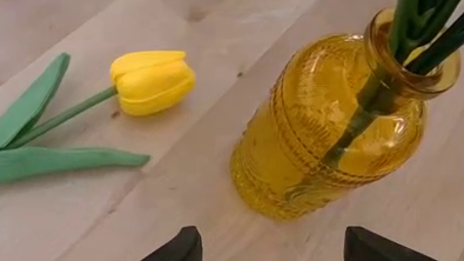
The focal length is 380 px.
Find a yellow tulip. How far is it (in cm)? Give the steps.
Pixel: (152, 73)
Endpoints: (118, 90), (189, 67)
Apparent size = √((189 − 118)² + (90 − 67)²) = 75 px
True size ≈ 4.1 cm
Distance = focal length × true size ÷ apparent size = 380 × 4.1 ÷ 75 = 20.8 cm
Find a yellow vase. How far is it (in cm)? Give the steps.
Pixel: (323, 144)
Endpoints: (278, 80), (403, 161)
Apparent size = √((403 − 278)² + (161 − 80)²) = 149 px
True size ≈ 5.9 cm
Distance = focal length × true size ÷ apparent size = 380 × 5.9 ÷ 149 = 15.0 cm
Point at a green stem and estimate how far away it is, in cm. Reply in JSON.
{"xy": [109, 92], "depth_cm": 20.4}
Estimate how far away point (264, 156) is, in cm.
17.7
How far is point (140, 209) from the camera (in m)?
0.209
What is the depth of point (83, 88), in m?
0.221
